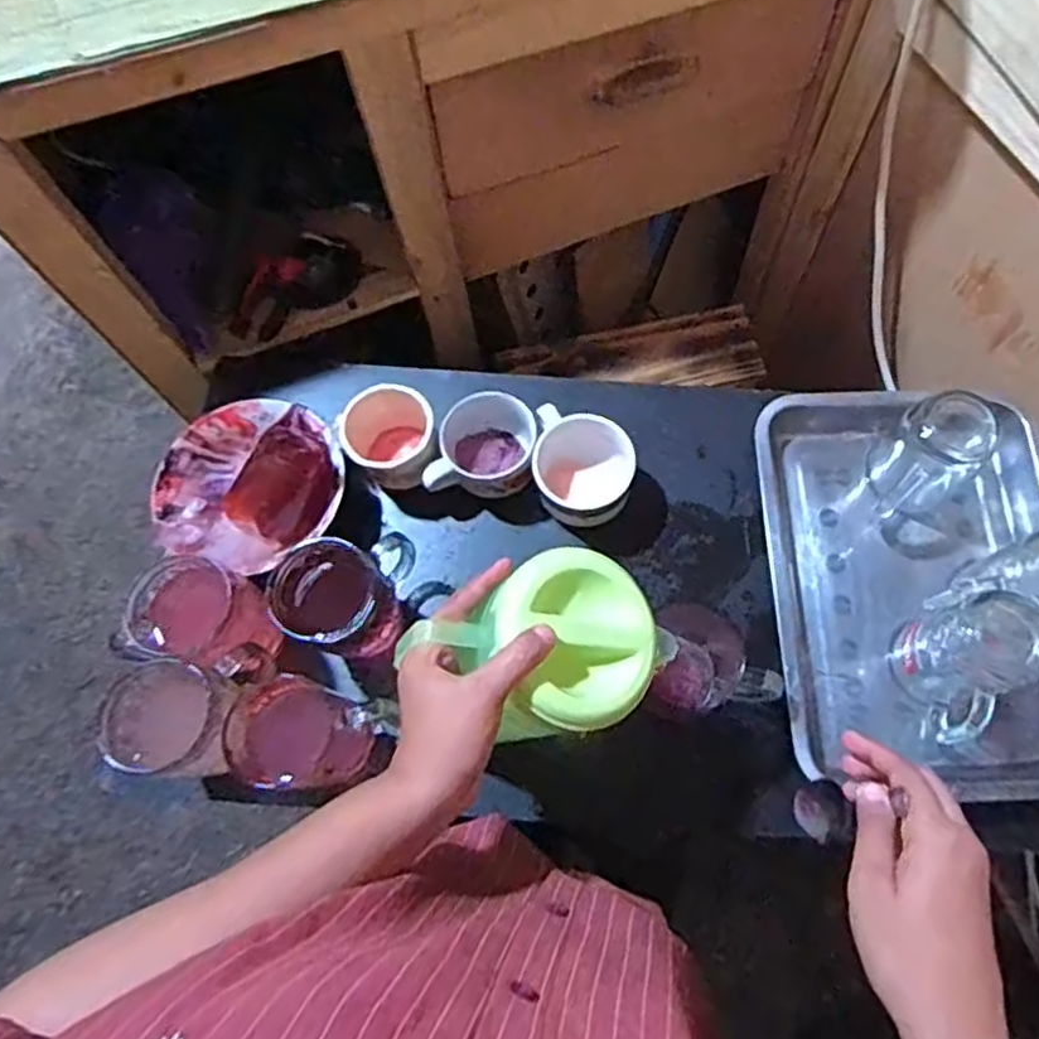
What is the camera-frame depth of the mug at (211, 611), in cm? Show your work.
Edge pixels: (126, 603), (282, 639)
Physical size parallel to the image plane ≈ 12.3 cm
Apparent size = √((282 − 126)² + (639 − 603)²) = 160 px
Focal length ≈ 790 px
Distance = focal length × physical size ÷ apparent size = 790 × 12.3 ÷ 160 = 60.7 cm
